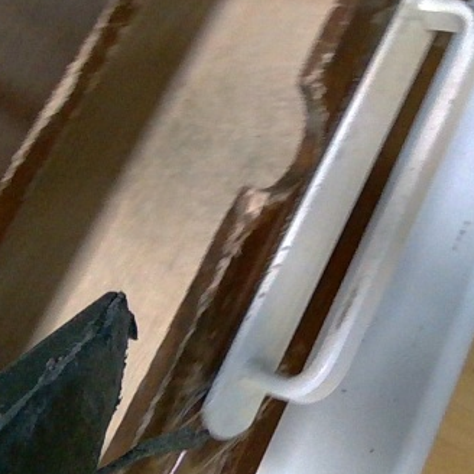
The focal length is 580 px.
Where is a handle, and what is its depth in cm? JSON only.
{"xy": [246, 377], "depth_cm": 18.9}
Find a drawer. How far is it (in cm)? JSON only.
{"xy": [214, 77], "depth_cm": 32.2}
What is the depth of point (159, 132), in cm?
31.9
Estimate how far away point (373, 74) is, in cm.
21.1
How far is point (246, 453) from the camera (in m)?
0.219
